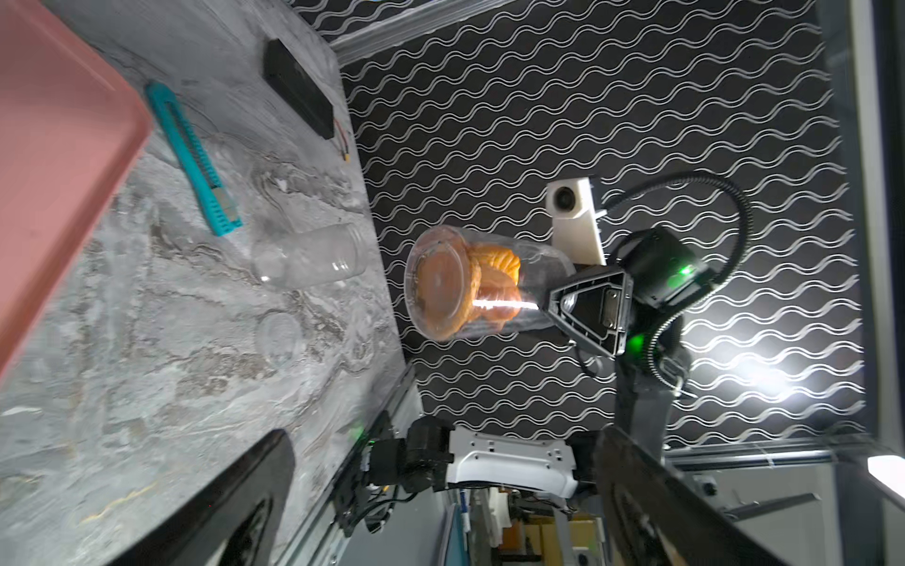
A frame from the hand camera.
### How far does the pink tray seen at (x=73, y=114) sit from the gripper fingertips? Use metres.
The gap from the gripper tips to the pink tray is around 0.351 meters.

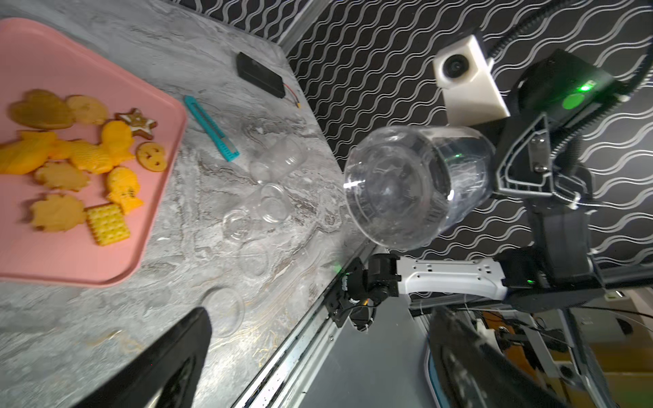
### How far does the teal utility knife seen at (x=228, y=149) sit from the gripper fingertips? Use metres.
The gap from the gripper tips to the teal utility knife is around 0.439 meters.

